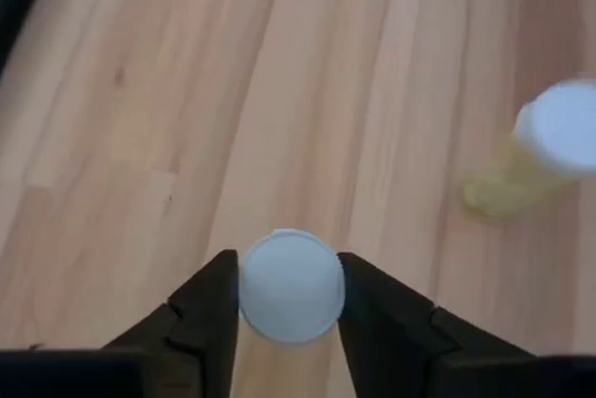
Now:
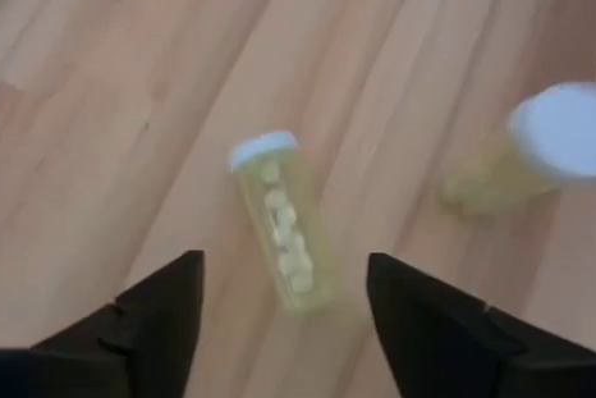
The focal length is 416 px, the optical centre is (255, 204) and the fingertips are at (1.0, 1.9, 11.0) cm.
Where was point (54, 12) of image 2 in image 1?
[64, 112]
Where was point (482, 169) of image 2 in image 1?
[498, 172]
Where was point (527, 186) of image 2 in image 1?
[544, 182]
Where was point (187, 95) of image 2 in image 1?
[202, 163]
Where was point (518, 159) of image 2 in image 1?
[531, 158]
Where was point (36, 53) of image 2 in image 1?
[55, 154]
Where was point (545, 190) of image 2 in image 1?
[562, 184]
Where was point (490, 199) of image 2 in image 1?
[512, 198]
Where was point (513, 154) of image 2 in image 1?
[524, 154]
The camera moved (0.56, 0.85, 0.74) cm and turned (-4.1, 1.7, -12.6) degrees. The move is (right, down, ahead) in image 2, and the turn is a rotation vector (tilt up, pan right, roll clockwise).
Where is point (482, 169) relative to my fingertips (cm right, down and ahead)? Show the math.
In image 1: (498, 172)
Lens distortion: small
Without the rotation = (498, 172) rotated by (4.1, -1.7, 12.6) degrees = (487, 195)
Disparity in y = 195 − 169 = 26 px
Pixels from centre = 195 − 204 = -9 px
Depth = (focal length × move down − pixels from centre × move ahead) / disparity = (416 × 0.85 − (-9) × 0.74) / 26 = (353.6 − (-6.66)) / 26 = 360.26 / 26 = 13.9 cm
Right of the camera = (x − centre x) × depth / focal length = (482 − 255) × 13.9 / 416 = 7.6 cm
Down from the camera = (y − centre y) × depth / focal length = (169 − 204) × 13.9 / 416 = -1.2 cm
From the fingertips = (right, down, depth) − fingertips = (7.6, -1.2, 13.9) − (1.0, 1.9, 11.0) = (6.6, -3.1, 2.9) cm
Would the fingertips close on that exact spot? no
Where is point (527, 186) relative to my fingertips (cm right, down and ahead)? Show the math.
In image 1: (544, 182)
Lens distortion: small
Without the rotation = (544, 182) rotated by (4.1, -1.7, 12.6) degrees = (528, 214)
Disparity in y = 214 − 186 = 28 px
Pixels from centre = 214 − 204 = 10 px
Depth = (focal length × move down − pixels from centre × move ahead) / disparity = (416 × 0.85 − 10 × 0.74) / 28 = (353.6 − 7.4) / 28 = 346.2 / 28 = 12.4 cm
Right of the camera = (x − centre x) × depth / focal length = (527 − 255) × 12.4 / 416 = 8.1 cm
Down from the camera = (y − centre y) × depth / focal length = (186 − 204) × 12.4 / 416 = -0.5 cm
From the fingertips = (right, down, depth) − fingertips = (8.1, -0.5, 12.4) − (1.0, 1.9, 11.0) = (7.1, -2.4, 1.4) cm
Would the fingertips close on that exact spot? no
